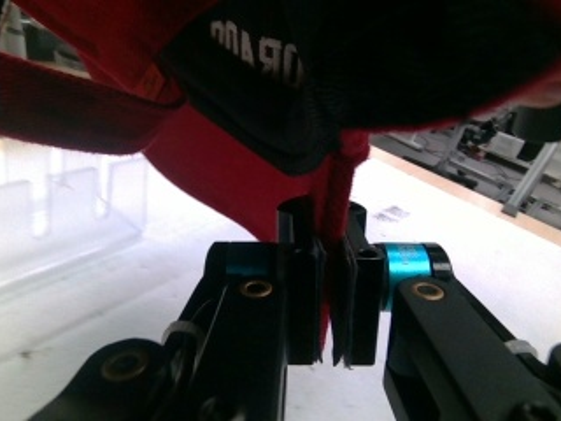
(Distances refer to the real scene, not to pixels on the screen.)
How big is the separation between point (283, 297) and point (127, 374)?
28 millimetres

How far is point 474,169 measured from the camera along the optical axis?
2.840 metres

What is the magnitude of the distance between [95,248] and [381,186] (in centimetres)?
34.4

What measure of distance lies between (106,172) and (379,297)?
218 mm

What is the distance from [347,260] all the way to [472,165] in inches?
126.12

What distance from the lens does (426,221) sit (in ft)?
1.415

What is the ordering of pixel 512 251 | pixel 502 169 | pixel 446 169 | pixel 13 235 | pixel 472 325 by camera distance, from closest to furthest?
pixel 472 325 → pixel 13 235 → pixel 512 251 → pixel 446 169 → pixel 502 169

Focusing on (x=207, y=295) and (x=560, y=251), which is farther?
(x=560, y=251)

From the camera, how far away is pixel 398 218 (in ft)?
1.392

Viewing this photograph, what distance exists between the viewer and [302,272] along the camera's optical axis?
0.083 m

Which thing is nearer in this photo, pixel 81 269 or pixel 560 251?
pixel 81 269

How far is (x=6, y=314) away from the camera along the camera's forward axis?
8.44 inches

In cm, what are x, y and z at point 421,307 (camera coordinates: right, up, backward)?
(2.5, -1.7, -6.7)

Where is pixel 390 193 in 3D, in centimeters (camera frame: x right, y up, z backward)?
(13.7, 2.1, -47.5)

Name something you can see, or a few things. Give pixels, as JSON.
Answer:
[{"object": "clear compartmented tray", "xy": [41, 214]}]

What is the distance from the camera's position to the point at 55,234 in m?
0.241

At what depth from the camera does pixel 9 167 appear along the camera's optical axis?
0.261 m

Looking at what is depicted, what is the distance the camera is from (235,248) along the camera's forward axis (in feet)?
0.284
